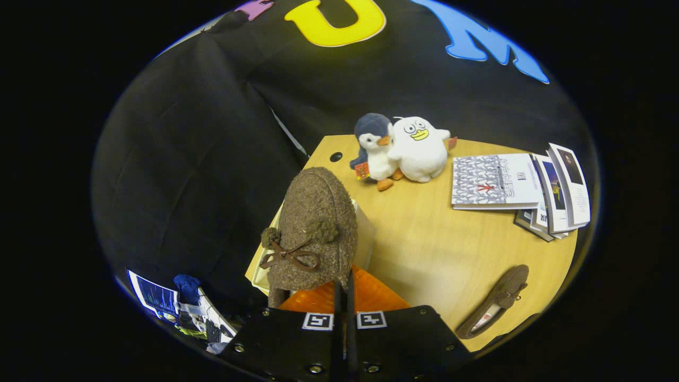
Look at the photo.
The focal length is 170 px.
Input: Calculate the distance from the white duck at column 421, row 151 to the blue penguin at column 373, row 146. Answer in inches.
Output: 4.7 in.
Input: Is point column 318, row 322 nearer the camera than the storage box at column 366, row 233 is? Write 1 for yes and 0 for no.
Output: 1
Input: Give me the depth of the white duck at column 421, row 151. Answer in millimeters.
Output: 378 mm.
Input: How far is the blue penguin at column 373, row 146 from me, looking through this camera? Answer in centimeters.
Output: 39.7 cm.
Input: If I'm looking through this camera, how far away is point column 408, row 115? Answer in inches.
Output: 20.4 in.
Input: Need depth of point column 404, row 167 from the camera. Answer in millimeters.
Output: 433 mm.
